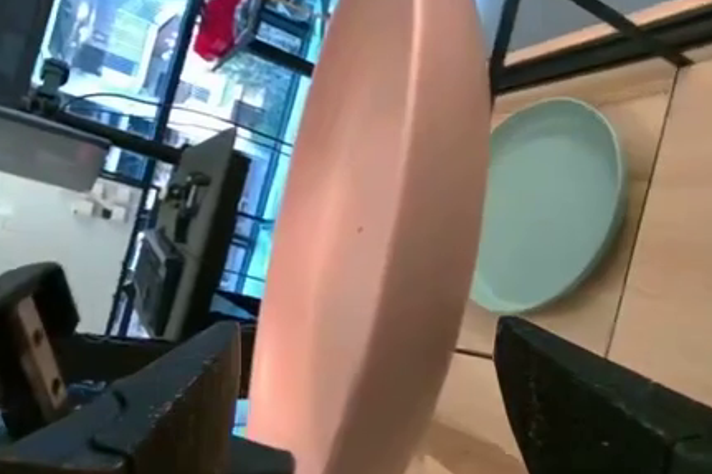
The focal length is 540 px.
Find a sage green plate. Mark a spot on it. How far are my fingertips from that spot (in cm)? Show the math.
Where the fingertips would meet: pixel (371, 342), depth: about 10.9 cm
Sage green plate: pixel (547, 200), depth: about 46.0 cm
Ahead = object depth - fingertip depth = 46.0 - 10.9 = 35.1 cm
Right of the fingertips: about 18.5 cm
Down from the fingertips: about -6.1 cm
Total distance = sqrt(ahead^2 + right^2 + down^2) = sqrt(35.1^2 + 18.5^2 + (-6.1)^2) = 40.1 cm
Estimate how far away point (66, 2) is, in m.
3.176
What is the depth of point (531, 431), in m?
0.090
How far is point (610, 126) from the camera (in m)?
0.397
